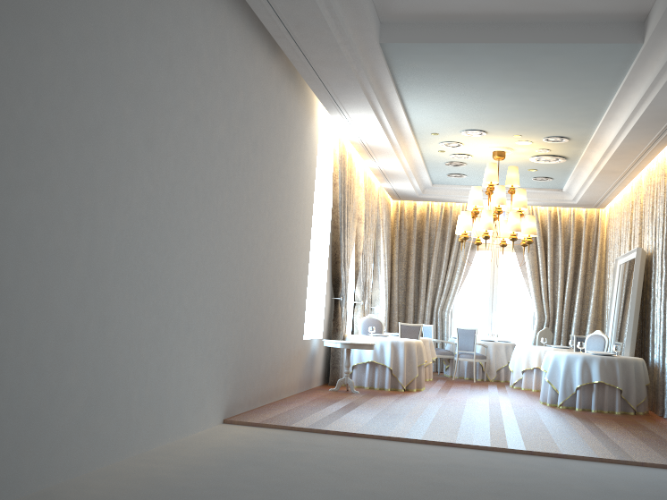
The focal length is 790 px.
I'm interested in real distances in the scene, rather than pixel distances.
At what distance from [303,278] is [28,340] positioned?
22.8 feet

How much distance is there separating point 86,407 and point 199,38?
3371 millimetres

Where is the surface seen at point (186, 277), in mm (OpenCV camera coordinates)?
(-1297, 243, 6998)

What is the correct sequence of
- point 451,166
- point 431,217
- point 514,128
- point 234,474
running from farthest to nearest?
point 431,217 → point 451,166 → point 514,128 → point 234,474

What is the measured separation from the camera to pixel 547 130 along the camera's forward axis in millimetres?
12601

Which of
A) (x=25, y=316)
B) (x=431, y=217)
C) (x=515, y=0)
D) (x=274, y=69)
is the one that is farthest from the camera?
(x=431, y=217)

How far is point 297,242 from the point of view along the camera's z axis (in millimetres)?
10949

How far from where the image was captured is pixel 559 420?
34.1 ft

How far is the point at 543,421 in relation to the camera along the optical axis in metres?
10.2

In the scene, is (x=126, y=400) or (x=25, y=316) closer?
(x=25, y=316)

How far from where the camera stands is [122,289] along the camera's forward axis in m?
5.78

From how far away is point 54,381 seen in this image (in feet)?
16.2

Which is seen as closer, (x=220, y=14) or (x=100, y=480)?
(x=100, y=480)

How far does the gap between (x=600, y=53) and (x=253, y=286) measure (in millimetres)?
4756

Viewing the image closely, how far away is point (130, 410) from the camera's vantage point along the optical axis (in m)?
6.04

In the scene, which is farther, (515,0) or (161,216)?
(515,0)

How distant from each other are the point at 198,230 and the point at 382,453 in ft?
8.49

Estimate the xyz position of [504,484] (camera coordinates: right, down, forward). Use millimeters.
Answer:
(1305, 1784, 6121)

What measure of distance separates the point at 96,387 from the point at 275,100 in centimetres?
494

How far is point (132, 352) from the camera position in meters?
6.02

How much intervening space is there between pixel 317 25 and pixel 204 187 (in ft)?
6.94

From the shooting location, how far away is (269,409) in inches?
370

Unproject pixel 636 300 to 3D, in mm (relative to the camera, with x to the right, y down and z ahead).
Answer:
(4948, 830, 13028)
